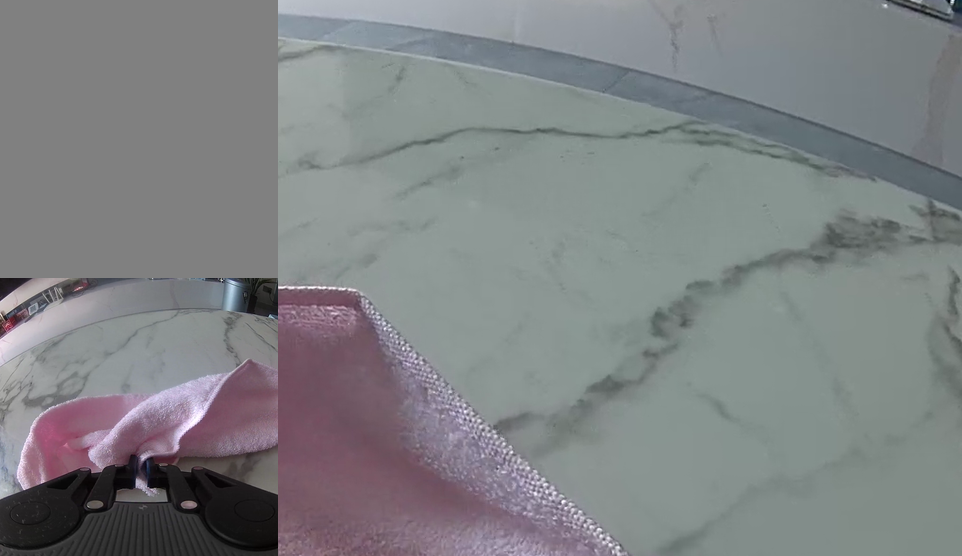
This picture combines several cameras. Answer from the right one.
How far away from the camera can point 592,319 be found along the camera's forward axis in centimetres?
32.3

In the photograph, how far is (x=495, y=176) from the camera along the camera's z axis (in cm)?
40.7

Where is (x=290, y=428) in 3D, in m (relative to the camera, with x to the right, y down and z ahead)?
(-0.095, 0.040, 0.183)

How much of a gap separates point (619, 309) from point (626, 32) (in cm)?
123.8

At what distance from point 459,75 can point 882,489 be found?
1.355ft

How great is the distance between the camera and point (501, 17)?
151.6 cm

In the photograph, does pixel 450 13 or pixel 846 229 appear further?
pixel 450 13

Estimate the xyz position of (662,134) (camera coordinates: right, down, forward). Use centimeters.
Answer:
(2.8, -9.6, 46.6)

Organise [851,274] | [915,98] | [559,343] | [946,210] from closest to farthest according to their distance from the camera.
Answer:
[559,343] → [851,274] → [946,210] → [915,98]

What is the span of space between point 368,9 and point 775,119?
102.8 cm

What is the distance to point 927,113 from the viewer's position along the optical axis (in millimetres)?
1294

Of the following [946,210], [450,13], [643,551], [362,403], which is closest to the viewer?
[362,403]

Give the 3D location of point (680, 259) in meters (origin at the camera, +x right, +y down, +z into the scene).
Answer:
(0.031, -0.010, 0.364)

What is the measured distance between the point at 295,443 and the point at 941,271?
13.87 inches

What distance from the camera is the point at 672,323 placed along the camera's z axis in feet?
1.069

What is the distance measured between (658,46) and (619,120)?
1.039 metres

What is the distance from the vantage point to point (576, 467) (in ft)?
0.851

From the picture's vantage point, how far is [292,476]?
0.185 meters

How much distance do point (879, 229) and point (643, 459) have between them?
0.231m

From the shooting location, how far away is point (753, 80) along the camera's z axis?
140.4 cm

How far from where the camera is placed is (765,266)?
1.206ft

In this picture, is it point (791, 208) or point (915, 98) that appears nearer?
point (791, 208)

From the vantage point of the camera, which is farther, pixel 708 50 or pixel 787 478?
pixel 708 50
